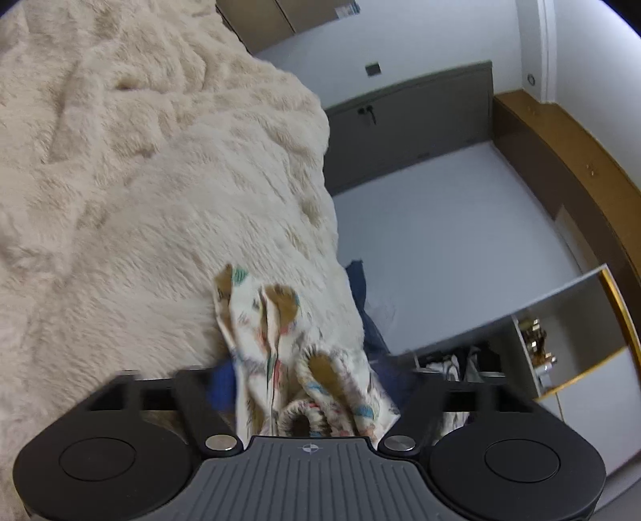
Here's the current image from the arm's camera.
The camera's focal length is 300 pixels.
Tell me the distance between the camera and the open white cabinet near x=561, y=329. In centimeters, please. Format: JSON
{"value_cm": 141}
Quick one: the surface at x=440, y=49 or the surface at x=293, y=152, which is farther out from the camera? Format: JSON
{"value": "surface at x=440, y=49"}
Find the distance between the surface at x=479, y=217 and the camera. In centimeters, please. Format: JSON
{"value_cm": 198}
